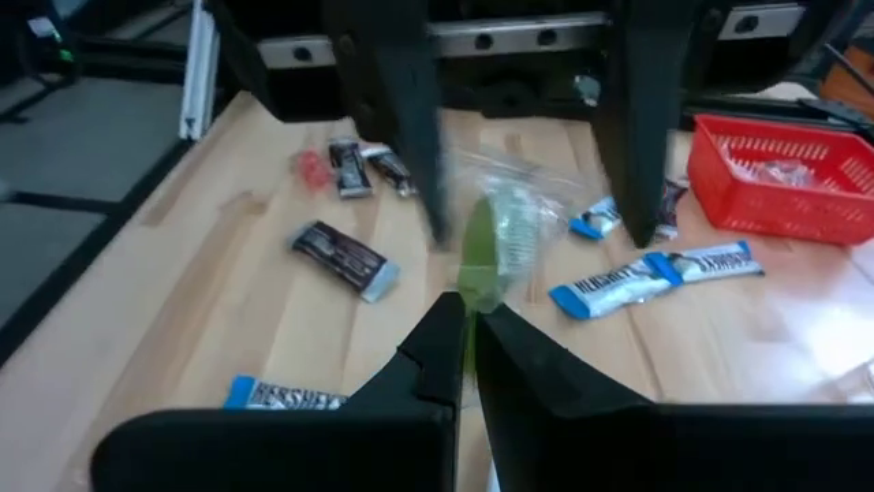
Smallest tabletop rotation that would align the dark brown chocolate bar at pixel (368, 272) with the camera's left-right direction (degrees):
34
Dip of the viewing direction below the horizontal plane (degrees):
42
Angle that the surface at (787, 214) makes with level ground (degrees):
83
